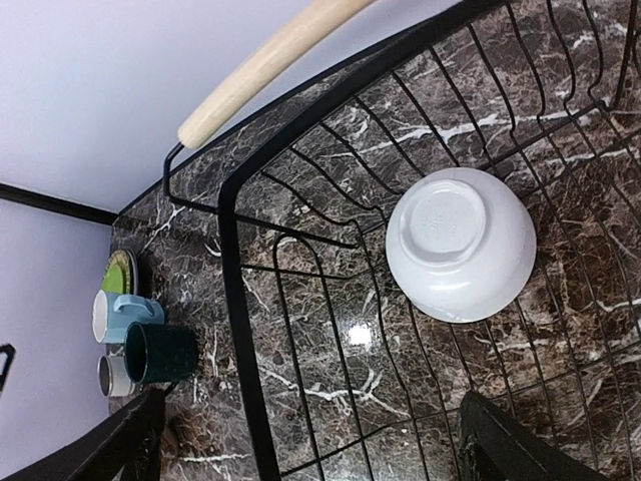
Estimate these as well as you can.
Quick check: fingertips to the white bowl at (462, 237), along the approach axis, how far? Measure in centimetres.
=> About 11.0 centimetres along the axis.
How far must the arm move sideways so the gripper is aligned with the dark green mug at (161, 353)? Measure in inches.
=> Just about 7.9 inches to the left.
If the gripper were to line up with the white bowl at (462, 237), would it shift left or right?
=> The white bowl at (462, 237)? right.
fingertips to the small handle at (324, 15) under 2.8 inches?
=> No.
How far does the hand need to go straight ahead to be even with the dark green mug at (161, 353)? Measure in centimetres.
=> About 24.5 centimetres.
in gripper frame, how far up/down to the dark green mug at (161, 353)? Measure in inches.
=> Shift 8.9 inches down.
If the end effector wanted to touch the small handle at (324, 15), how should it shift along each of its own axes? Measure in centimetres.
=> Shift 0.5 centimetres to the right, 12.4 centimetres up and 10.8 centimetres forward.
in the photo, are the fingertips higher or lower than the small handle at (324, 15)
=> The fingertips are lower in the photo.
